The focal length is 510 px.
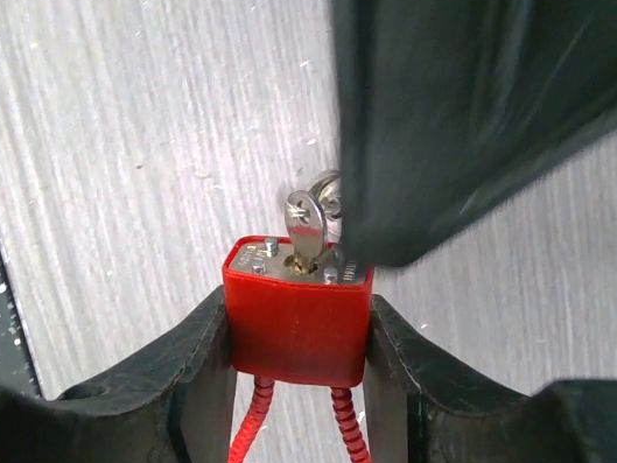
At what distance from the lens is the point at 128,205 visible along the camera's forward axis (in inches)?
9.97

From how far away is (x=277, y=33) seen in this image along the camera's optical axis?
0.228 metres

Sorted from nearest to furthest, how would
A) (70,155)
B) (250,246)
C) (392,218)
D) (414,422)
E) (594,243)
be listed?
(414,422) < (392,218) < (250,246) < (594,243) < (70,155)

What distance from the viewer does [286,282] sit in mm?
110

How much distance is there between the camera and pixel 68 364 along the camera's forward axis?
0.277m

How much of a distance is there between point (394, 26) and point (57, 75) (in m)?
0.220

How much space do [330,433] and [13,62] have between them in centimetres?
24.6

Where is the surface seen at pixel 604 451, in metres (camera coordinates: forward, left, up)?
(0.031, -0.019, -0.014)

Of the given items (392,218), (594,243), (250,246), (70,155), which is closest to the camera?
(392,218)

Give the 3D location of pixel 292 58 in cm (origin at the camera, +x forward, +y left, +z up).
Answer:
(23.0, 0.7, 7.8)

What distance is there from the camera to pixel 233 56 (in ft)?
0.763

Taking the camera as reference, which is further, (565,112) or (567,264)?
(567,264)

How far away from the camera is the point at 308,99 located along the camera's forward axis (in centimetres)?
23.2

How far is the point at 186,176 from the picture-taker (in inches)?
9.71

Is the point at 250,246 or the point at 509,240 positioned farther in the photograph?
the point at 509,240

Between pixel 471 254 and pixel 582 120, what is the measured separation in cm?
16.5

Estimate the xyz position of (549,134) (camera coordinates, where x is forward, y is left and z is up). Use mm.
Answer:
(81, -39, 15)

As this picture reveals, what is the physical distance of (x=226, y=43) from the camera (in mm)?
232

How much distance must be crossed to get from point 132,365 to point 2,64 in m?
0.223

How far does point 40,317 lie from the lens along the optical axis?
0.273m

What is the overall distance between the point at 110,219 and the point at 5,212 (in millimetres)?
58

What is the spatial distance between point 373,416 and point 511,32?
0.259ft

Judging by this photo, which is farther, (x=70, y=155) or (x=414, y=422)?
(x=70, y=155)
